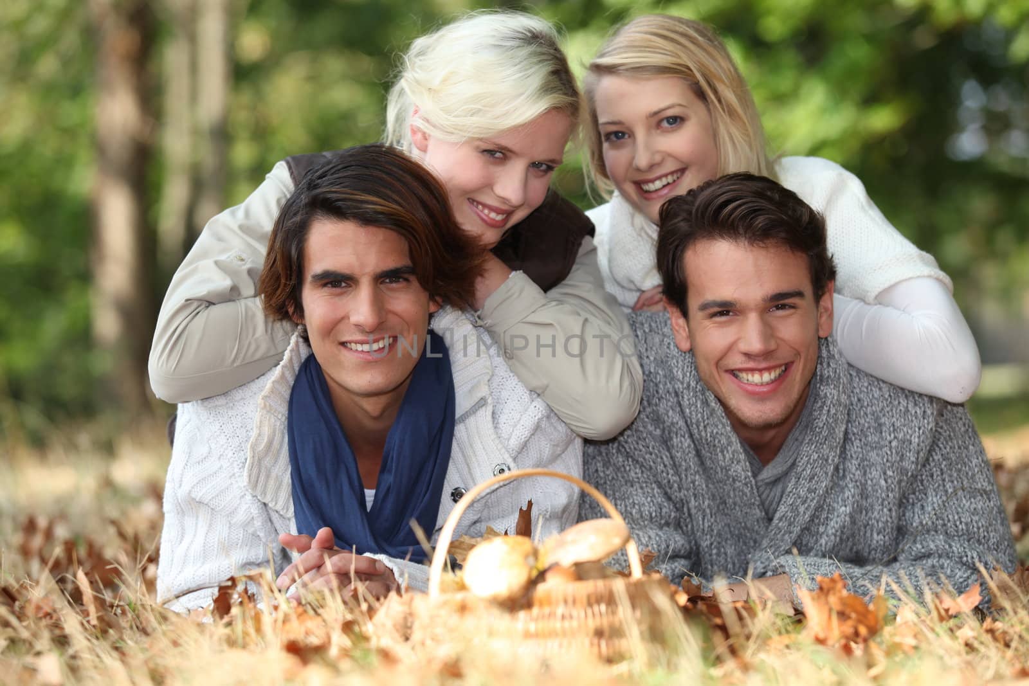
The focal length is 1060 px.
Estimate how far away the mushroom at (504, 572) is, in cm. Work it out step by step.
Edges: (462, 571), (536, 572)
Real size ≈ 15.6 cm
Size in pixels = √((536 − 462)² + (572 − 571)²) = 74 px
Distance from the camera = focal length × real size / size in pixels = 1060 × 15.6 / 74 = 223.5 cm
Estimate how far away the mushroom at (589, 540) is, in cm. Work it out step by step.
Edges: (538, 550), (630, 535)
Real size ≈ 20.1 cm
Size in pixels = √((630 − 538)² + (550 − 535)²) = 93 px
Distance from the camera = focal length × real size / size in pixels = 1060 × 20.1 / 93 = 229.1 cm
